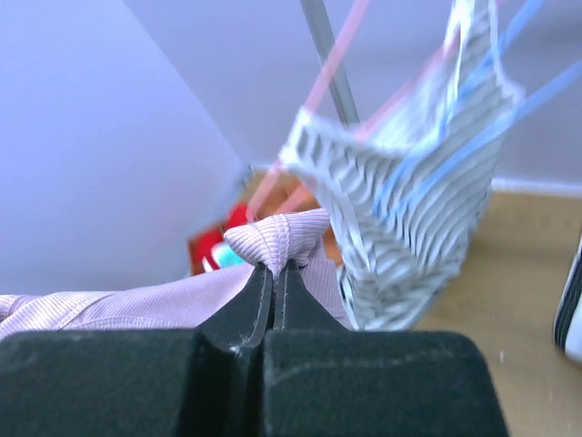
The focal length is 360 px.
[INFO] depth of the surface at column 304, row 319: 85 mm
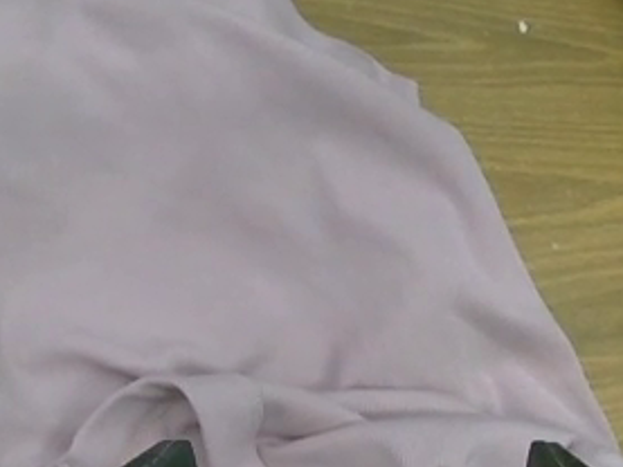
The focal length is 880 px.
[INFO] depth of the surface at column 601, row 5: 473 mm
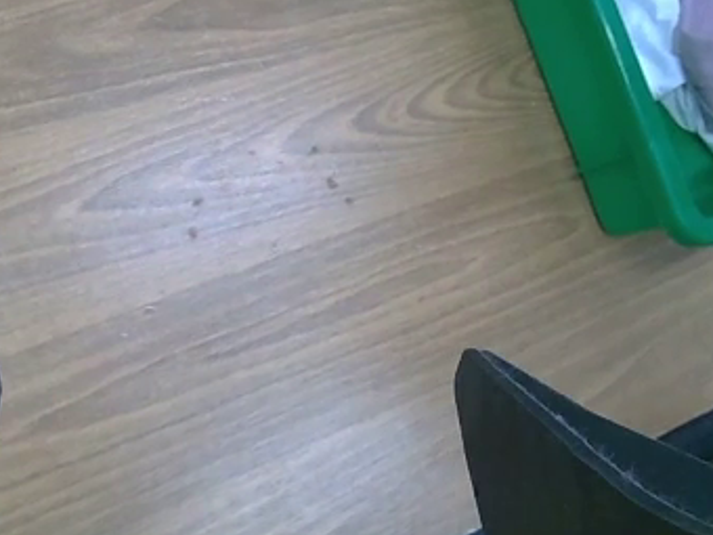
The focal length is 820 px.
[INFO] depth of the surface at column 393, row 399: 360 mm
